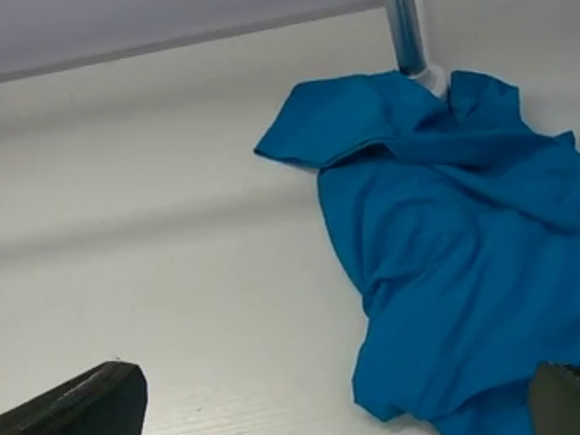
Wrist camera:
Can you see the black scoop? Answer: no
What distance separates pixel (221, 36) from the camera? A rough figure will do. Answer: 75 cm
Between the t-shirt at pixel (512, 286) and pixel (188, 59), which is further from where the shot was taken? Answer: pixel (188, 59)
What is the distance between the camera and pixel (510, 109)? A rough figure will do. Answer: 54 cm
